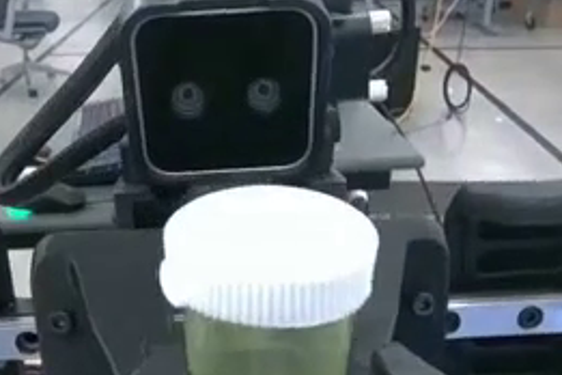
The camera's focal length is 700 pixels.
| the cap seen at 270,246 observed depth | 7.9 centimeters. |
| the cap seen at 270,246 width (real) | 2.4 centimeters. |
